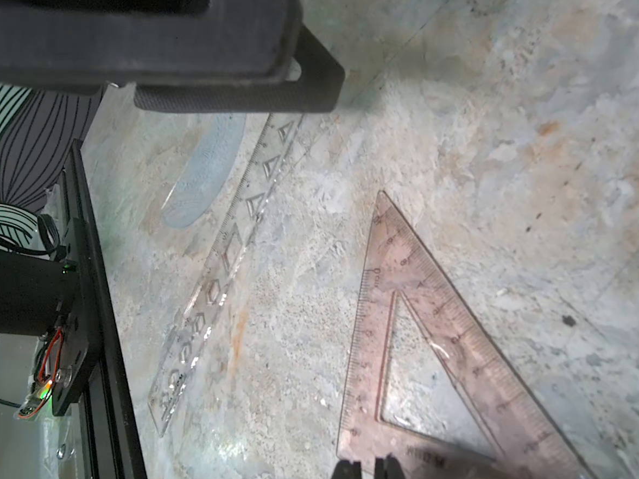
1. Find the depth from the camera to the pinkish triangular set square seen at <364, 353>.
11.6 cm
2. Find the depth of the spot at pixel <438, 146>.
11.6 cm
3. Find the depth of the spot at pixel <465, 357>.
9.2 cm
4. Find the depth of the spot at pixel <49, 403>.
32.2 cm
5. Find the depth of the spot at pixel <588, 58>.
8.9 cm
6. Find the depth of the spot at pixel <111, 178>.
40.2 cm
